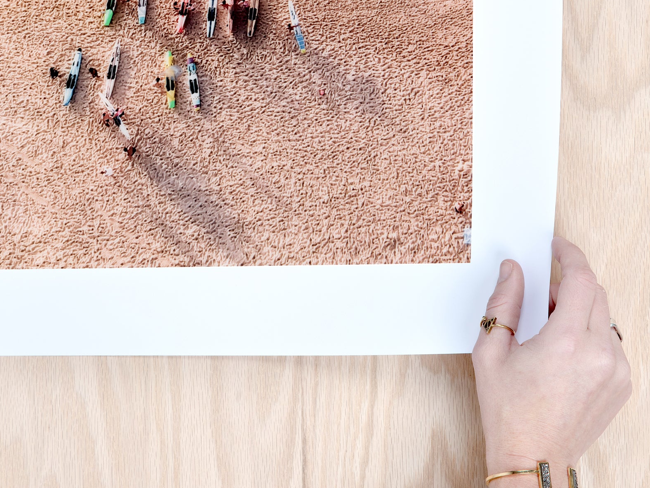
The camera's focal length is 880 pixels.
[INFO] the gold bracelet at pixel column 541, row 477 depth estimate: 59.5 cm
